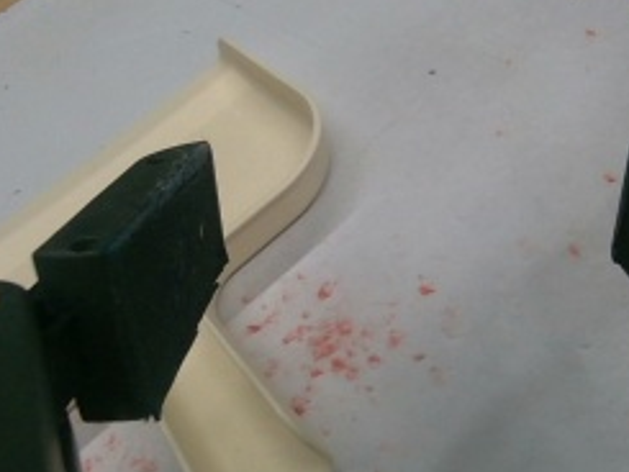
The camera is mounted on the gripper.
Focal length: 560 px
What's the z-distance of the spot at <468, 355> from the camera? Answer in a sentence.
Answer:
The estimated depth of the spot at <468, 355> from the camera is 15.3 cm.
What's the z-distance of the spot at <560, 370> from the camera? Answer in a sentence.
Answer:
The estimated depth of the spot at <560, 370> from the camera is 14.2 cm.
What's the z-distance of the spot at <147, 101> from the camera? Answer in a sentence.
Answer:
The estimated depth of the spot at <147, 101> from the camera is 26.6 cm.
What's the z-distance of the spot at <60, 342> from the camera? Answer in a sentence.
Answer:
The estimated depth of the spot at <60, 342> from the camera is 7.5 cm.
What's the z-distance of the spot at <183, 39> from the camera? Answer in a sentence.
Answer:
The estimated depth of the spot at <183, 39> from the camera is 28.7 cm.
What's the z-distance of the spot at <98, 150> from the camera? Answer in a sentence.
Answer:
The estimated depth of the spot at <98, 150> from the camera is 25.6 cm.
Length of the straight line joining the spot at <183, 39> and the spot at <560, 370>? Answer in a sentence.
Answer:
The spot at <183, 39> and the spot at <560, 370> are 23.7 cm apart.
Report the point-to-point distance between the spot at <612, 406> and the spot at <147, 101>. Answer in a sentence.
Answer:
The actual distance between the spot at <612, 406> and the spot at <147, 101> is close to 22.7 cm.
